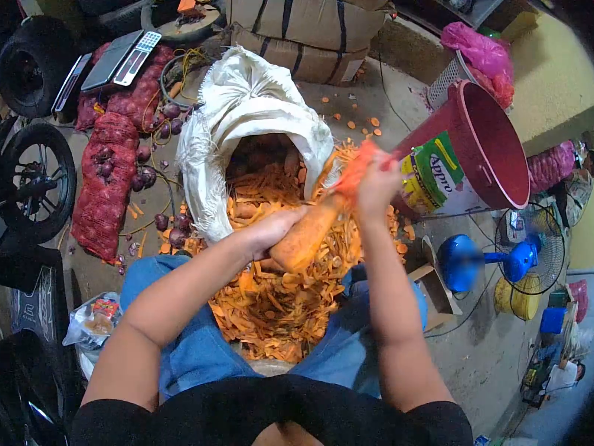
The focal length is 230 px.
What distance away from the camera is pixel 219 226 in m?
0.58

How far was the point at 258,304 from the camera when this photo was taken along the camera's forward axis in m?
0.60

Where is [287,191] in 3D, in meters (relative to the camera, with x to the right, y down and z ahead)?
(-0.027, -0.096, 0.686)

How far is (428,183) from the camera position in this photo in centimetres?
69.1

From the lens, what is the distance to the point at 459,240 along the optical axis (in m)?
1.01

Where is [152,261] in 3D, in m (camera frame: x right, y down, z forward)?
(-0.239, 0.063, 0.320)

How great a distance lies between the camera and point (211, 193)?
0.60 meters

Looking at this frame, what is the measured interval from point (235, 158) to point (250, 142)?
0.309ft

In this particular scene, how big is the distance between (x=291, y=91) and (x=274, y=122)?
0.449 ft

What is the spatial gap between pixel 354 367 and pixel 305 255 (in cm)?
24.3

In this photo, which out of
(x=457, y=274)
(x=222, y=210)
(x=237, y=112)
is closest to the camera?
(x=237, y=112)

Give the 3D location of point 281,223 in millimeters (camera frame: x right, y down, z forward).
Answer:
(-21, 1, 304)

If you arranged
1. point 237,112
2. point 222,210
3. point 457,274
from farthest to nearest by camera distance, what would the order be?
1. point 457,274
2. point 222,210
3. point 237,112

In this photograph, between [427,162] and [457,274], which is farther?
[457,274]

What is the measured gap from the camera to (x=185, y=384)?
28.0 centimetres

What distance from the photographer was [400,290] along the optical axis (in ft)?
0.98

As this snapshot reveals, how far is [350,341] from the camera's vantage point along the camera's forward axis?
1.225 ft

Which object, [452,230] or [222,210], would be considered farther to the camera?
[452,230]

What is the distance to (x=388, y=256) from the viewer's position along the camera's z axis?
312 mm

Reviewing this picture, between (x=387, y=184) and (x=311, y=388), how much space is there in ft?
1.00

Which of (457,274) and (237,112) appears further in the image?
(457,274)

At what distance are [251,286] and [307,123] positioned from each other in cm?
43.3

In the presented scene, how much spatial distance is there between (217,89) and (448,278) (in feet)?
4.17
